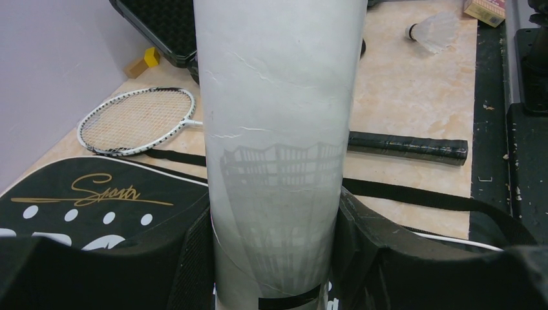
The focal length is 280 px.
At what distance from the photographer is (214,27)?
77 mm

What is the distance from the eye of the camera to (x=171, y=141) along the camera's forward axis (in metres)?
0.477

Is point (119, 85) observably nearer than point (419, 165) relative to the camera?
No

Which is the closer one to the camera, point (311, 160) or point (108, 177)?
point (311, 160)

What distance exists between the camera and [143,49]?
2.275 ft

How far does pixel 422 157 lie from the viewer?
1.115 ft

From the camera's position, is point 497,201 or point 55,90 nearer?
point 497,201

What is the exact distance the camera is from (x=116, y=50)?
0.634m

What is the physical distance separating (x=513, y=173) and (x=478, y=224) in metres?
0.083

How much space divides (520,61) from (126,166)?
1.996 ft

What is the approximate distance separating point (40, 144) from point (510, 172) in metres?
0.757

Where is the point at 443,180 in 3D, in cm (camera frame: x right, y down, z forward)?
(19.1, 2.9, 32.1)

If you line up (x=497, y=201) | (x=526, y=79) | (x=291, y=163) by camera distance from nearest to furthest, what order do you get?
(x=291, y=163) < (x=497, y=201) < (x=526, y=79)

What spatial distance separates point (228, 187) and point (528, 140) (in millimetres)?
391

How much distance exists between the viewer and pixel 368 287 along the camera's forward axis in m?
0.077

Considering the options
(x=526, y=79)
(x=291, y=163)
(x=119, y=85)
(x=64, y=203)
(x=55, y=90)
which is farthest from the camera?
(x=119, y=85)

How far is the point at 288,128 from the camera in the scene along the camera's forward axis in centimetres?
8.1

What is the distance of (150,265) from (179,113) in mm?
495

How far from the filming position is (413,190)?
319 mm

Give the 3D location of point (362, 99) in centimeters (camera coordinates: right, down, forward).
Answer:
(13.3, -8.7, 44.0)

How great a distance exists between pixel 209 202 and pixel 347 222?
0.053 m

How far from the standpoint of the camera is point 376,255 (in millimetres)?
70

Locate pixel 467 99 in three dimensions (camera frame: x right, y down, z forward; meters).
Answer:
(0.267, -0.078, 0.391)
